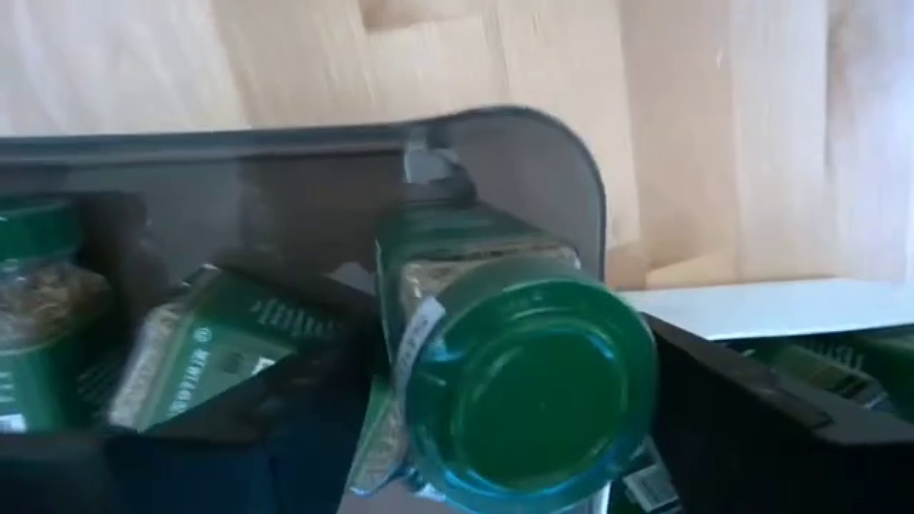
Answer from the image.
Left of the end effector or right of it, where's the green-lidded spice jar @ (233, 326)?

left

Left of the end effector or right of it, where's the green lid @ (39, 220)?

left

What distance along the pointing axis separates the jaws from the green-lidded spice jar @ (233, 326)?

2.2 centimetres

